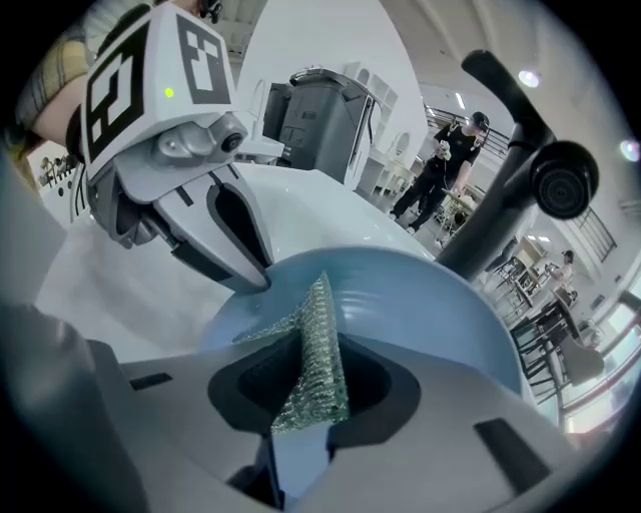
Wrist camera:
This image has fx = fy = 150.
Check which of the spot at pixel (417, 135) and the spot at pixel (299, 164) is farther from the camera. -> spot at pixel (417, 135)
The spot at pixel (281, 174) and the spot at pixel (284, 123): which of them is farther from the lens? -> spot at pixel (284, 123)
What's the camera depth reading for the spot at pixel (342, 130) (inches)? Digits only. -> 31
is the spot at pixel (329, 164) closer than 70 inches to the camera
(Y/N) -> Y
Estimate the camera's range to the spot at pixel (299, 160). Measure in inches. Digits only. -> 36
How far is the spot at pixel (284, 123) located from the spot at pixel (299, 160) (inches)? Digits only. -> 15
